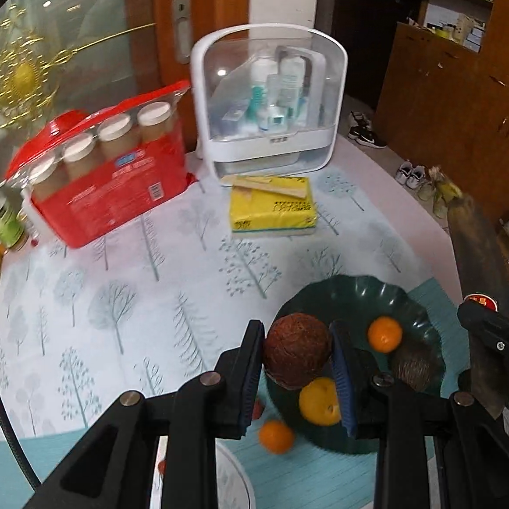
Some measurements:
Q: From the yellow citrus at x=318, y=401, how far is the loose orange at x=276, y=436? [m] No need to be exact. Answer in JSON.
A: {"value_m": 0.06}
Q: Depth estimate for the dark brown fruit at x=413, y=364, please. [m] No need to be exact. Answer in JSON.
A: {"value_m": 0.27}
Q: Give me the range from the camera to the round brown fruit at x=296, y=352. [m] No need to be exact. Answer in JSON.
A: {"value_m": 0.09}
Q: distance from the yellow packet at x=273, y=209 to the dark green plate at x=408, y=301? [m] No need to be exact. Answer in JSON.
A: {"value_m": 0.24}
